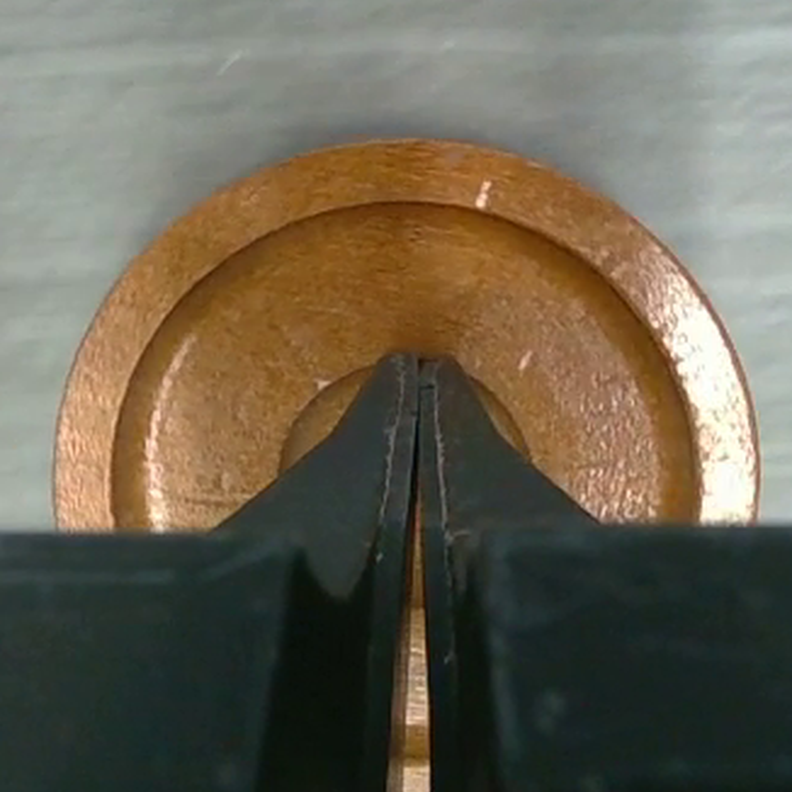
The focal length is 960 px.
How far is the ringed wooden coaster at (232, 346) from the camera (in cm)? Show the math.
True span ≈ 9.7 cm
Edge pixels: (86, 338), (722, 329)
Span in the image = √((722 − 86)² + (338 − 329)²) = 636 px
Distance = focal length × true span ÷ span in the image = 960 × 9.7 ÷ 636 = 14.6 cm
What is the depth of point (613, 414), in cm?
14.7
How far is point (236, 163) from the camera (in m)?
0.15
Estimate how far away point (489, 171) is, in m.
0.14
